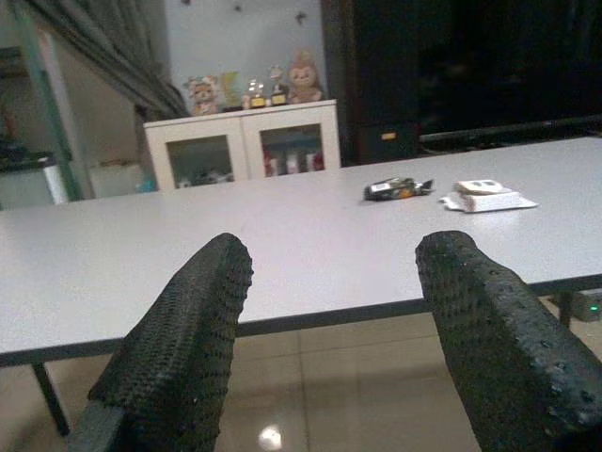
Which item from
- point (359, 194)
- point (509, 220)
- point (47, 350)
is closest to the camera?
point (47, 350)

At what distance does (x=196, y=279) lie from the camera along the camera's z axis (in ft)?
0.255

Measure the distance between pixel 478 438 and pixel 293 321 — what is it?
0.275 metres

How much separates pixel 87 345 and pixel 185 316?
1.060ft

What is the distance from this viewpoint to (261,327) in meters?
0.343

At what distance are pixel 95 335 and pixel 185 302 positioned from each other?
0.340 meters

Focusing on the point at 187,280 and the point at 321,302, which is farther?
the point at 321,302

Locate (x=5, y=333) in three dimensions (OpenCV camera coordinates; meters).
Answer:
(-0.293, 0.104, 0.373)

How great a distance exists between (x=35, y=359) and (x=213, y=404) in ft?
1.136

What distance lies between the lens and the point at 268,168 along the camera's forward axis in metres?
1.546

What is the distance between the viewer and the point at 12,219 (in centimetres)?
85.6

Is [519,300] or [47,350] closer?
[519,300]

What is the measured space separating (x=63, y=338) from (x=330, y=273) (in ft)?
0.865

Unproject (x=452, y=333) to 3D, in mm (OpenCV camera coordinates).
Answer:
(33, 24, 87)

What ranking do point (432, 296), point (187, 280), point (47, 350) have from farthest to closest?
point (47, 350), point (432, 296), point (187, 280)

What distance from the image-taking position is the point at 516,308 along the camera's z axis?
2.59 inches

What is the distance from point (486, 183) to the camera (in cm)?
61.1

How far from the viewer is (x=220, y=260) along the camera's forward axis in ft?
0.279

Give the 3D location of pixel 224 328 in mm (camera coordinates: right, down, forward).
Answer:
(-17, 21, 79)

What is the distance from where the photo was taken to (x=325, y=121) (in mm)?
1469

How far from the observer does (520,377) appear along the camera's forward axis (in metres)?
0.060

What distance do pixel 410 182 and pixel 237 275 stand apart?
24.50 inches
